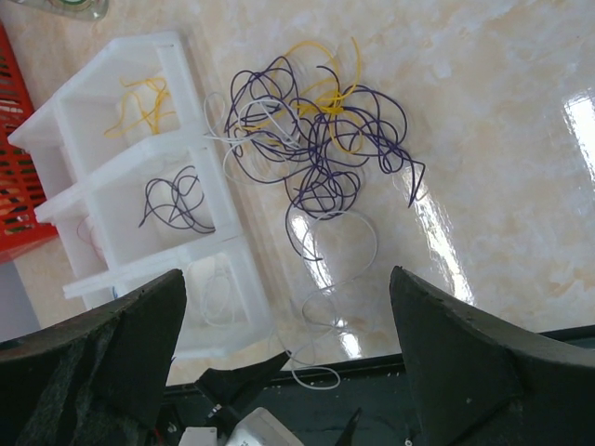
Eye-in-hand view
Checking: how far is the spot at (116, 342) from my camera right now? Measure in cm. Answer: 8.9 cm
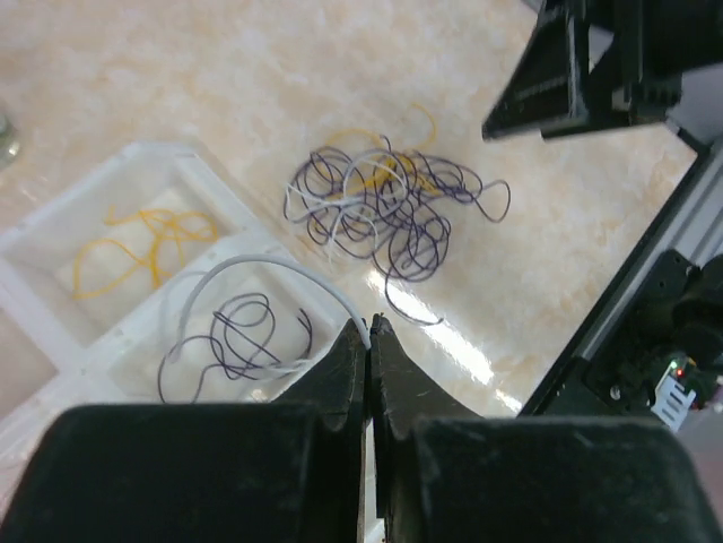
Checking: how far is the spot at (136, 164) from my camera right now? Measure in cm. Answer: 37.1 cm
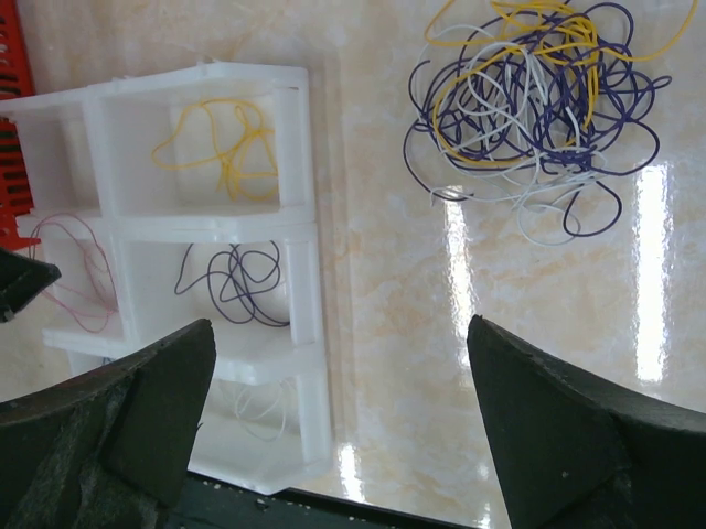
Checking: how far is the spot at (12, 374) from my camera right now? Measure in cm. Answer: 67.2 cm
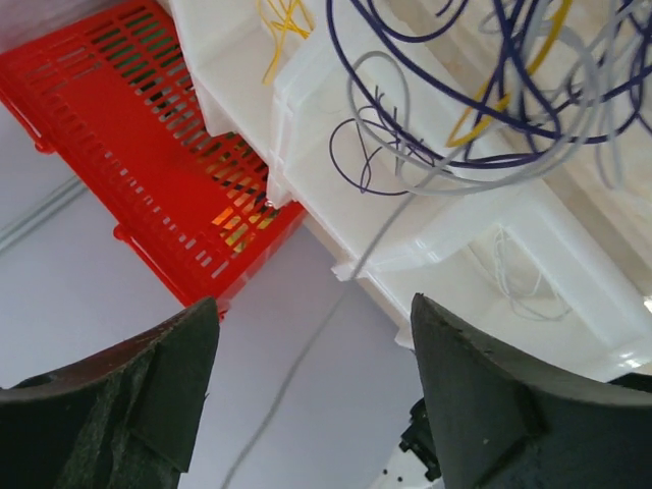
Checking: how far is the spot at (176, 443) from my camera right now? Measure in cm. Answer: 10.3 cm
